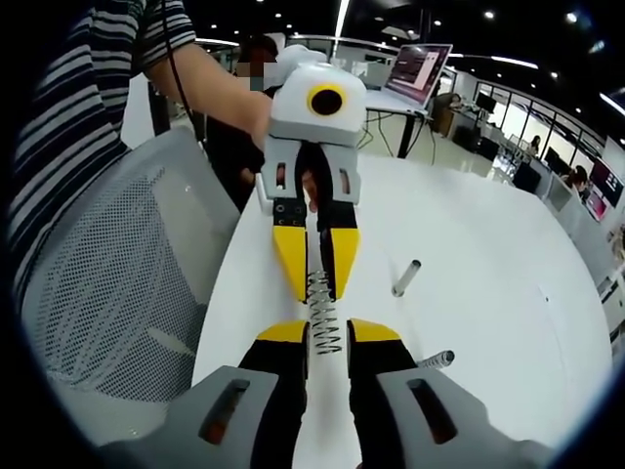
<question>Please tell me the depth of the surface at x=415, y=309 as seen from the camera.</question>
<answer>21.7 centimetres</answer>
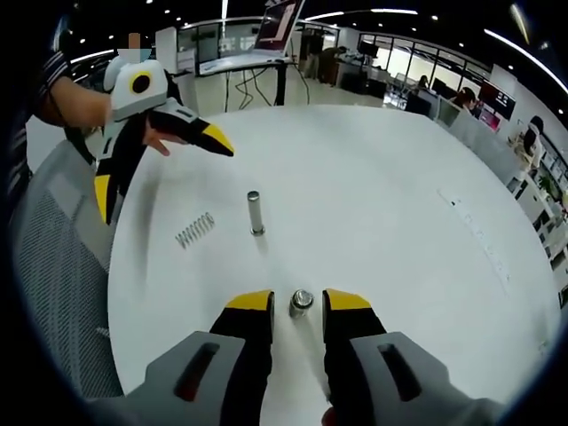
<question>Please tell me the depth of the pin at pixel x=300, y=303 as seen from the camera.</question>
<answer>11.4 centimetres</answer>
